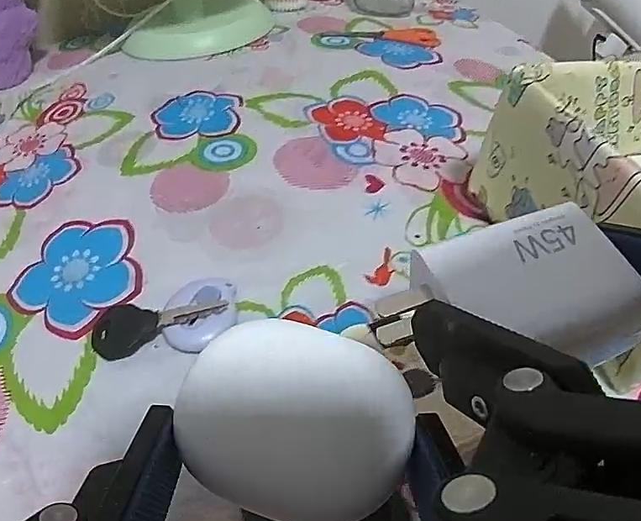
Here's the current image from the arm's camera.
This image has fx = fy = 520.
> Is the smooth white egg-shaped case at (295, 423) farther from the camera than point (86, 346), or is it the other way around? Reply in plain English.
Looks like point (86, 346).
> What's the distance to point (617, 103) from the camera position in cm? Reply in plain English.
Looks like 28.8 centimeters.
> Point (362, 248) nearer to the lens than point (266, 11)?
yes
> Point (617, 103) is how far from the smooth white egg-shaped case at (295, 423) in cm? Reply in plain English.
The distance is about 30.5 centimeters.
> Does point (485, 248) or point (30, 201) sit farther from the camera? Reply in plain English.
That's point (30, 201).
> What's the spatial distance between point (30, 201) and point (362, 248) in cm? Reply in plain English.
Estimated: 23.7 centimeters.
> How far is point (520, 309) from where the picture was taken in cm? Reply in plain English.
Somewhere near 12.0 centimeters.
